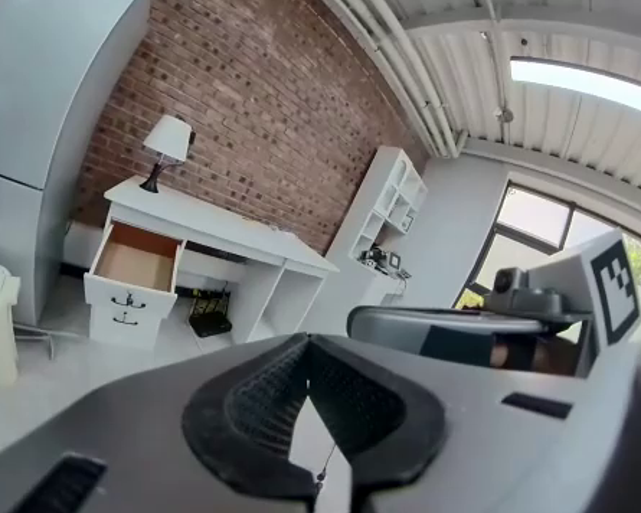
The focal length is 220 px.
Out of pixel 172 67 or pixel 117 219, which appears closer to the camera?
pixel 117 219

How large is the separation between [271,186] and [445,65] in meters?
2.164

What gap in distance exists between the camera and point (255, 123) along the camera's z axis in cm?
127.0

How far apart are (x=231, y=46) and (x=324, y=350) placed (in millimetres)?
1644

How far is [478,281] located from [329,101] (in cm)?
291.9

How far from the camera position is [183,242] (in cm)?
82.0

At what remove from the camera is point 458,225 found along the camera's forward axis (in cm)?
253.5

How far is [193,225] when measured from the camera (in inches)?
30.61

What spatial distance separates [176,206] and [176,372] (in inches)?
40.83

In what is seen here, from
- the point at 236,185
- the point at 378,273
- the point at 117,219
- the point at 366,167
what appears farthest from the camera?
the point at 366,167

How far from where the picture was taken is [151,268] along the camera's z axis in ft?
2.532

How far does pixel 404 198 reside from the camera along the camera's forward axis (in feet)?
7.536

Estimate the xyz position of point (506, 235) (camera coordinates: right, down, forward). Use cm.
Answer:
(254.5, -20.0, 250.3)

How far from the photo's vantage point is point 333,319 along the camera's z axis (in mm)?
2081

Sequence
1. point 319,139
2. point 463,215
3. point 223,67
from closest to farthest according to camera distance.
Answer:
1. point 223,67
2. point 319,139
3. point 463,215

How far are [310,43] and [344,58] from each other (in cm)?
37.5

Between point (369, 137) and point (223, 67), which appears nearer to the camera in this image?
point (223, 67)

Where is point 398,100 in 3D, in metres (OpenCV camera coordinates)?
(0.913, -1.723, 2.005)

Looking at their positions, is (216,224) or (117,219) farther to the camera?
(216,224)

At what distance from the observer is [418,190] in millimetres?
2478

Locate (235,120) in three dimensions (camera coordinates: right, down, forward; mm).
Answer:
(-552, -880, 1179)

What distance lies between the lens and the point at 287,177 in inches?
64.33

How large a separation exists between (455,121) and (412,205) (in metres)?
1.356
